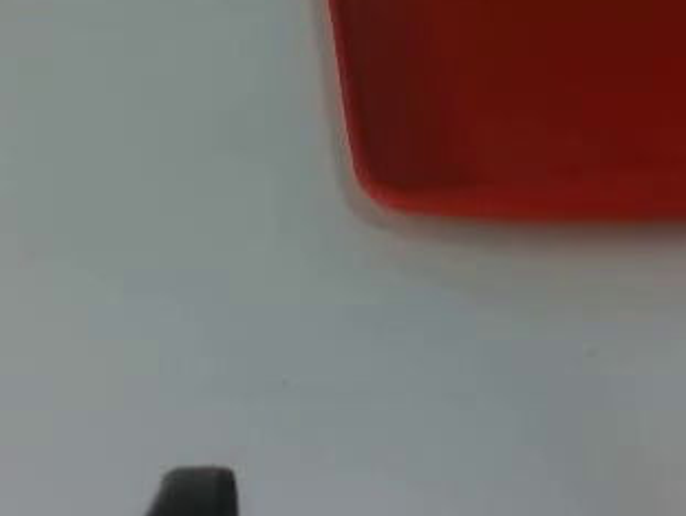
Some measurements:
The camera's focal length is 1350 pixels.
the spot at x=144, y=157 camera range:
20 inches
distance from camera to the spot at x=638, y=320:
19 inches
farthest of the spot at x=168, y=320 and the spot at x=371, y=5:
the spot at x=371, y=5
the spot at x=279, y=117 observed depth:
21 inches
